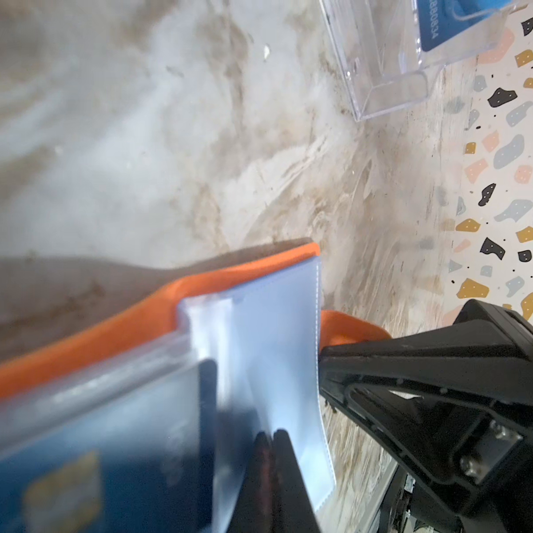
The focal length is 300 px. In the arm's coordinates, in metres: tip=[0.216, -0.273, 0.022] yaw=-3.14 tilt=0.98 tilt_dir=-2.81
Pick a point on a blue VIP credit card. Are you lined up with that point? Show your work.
Blue VIP credit card: pixel (447, 17)
Going straight down, the gripper lands at: (238, 437)
Offset right in the image ≈ 0.088 m
Offset up in the image ≈ 0.143 m
Image right, in the arm's axes = (cos(yaw), sin(yaw)) = (cos(-3.14), sin(-3.14)) = (-1.000, -0.002)
Image up, in the arm's axes = (-sin(yaw), cos(yaw)) = (0.002, -1.000)
Move = offset right × image right + offset up × image up = 0.088 × (-1.000, -0.002) + 0.143 × (0.002, -1.000) = (-0.088, -0.143) m
Goal = tip + move = (0.216, -0.273) + (-0.088, -0.143) = (0.128, -0.416) m
Distance to move = √((-0.088)² + (-0.143)²) = 0.168 m
Lined up (within 0.02 m)? 0.168 ≥ 0.02, so no
